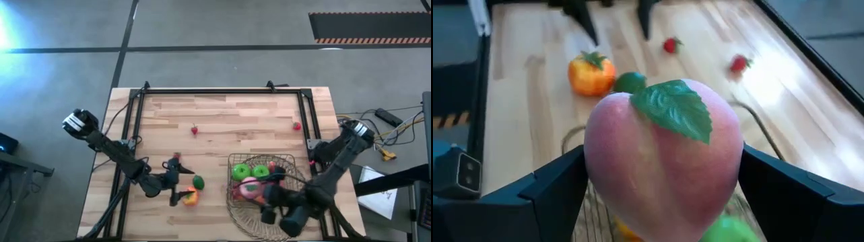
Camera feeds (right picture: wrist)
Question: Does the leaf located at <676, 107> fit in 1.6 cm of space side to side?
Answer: No.

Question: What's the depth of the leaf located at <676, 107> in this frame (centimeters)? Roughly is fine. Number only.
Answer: 8

